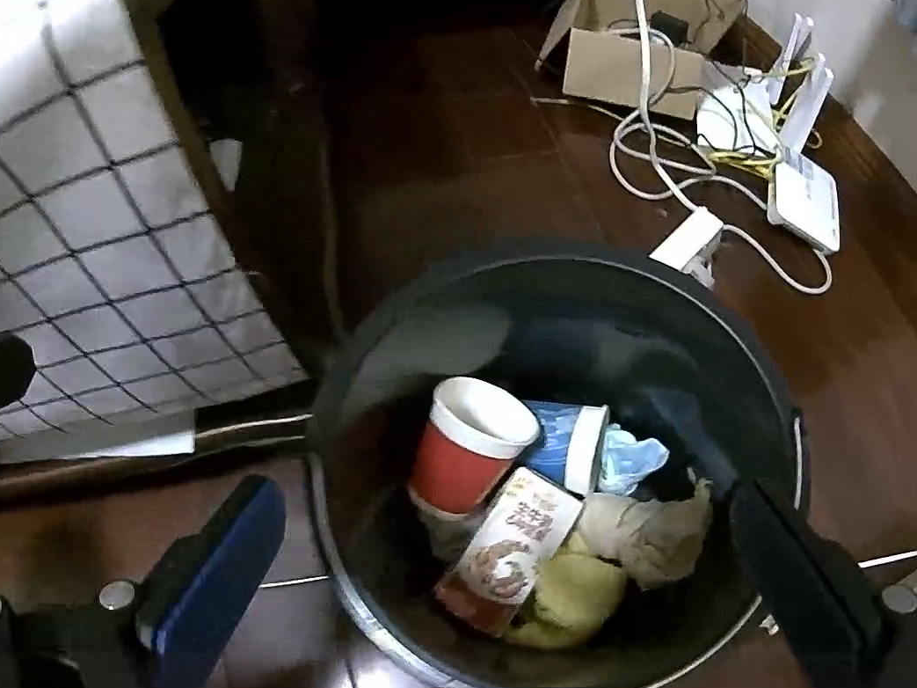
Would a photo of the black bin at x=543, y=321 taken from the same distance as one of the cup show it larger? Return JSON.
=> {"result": "yes"}
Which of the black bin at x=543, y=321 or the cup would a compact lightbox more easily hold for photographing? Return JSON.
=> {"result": "the cup"}
